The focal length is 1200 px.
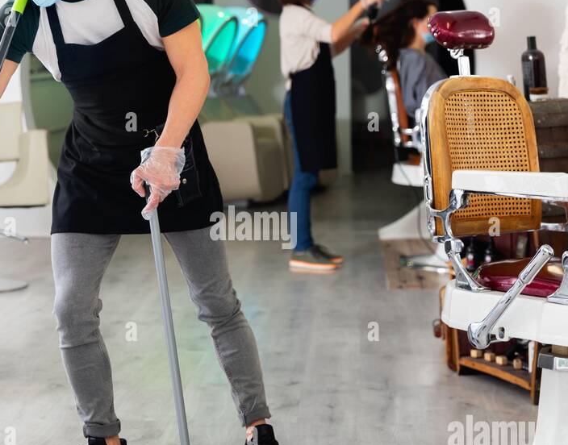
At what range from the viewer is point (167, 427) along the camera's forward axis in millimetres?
3337

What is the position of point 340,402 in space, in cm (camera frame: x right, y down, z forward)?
(17, 55, 362)

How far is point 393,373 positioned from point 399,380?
0.10 m

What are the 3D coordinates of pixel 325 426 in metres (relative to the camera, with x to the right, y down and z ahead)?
(0.12, 0.57, 3.34)

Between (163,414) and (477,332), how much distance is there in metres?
1.21

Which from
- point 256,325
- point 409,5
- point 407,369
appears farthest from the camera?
point 409,5

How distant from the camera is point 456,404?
359cm

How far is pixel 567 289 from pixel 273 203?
7.34 m

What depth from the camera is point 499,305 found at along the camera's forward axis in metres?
2.56

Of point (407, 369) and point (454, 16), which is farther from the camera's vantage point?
point (407, 369)

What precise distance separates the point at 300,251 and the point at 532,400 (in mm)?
2873

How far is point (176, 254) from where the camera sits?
270 centimetres

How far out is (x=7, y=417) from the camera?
3.43m

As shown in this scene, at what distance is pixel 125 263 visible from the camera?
6.64 metres

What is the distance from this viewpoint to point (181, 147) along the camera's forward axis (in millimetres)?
2567

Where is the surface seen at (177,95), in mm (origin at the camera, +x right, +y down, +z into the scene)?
(-224, -266, 2510)

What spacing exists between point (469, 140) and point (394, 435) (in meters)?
0.85

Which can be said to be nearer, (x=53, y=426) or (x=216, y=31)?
(x=53, y=426)

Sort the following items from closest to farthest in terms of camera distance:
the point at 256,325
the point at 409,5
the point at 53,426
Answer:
the point at 53,426 < the point at 256,325 < the point at 409,5

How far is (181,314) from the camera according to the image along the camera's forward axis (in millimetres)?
5081

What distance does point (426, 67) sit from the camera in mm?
6100

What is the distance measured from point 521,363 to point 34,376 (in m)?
1.58
